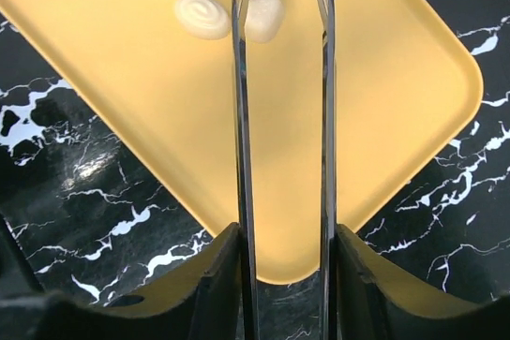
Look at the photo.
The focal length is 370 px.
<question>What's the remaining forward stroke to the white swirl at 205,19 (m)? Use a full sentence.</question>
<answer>The forward offset of the white swirl at 205,19 from the gripper's fingertips along the gripper's pointing direction is 0.159 meters.</answer>
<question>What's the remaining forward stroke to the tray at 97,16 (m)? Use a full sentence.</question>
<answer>The forward offset of the tray at 97,16 from the gripper's fingertips along the gripper's pointing direction is 0.164 meters.</answer>
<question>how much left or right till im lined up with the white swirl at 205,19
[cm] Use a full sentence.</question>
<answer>To line the gripper up with the white swirl at 205,19, it needs to move 5.5 centimeters left.</answer>
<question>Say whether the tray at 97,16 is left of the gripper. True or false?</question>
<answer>true</answer>
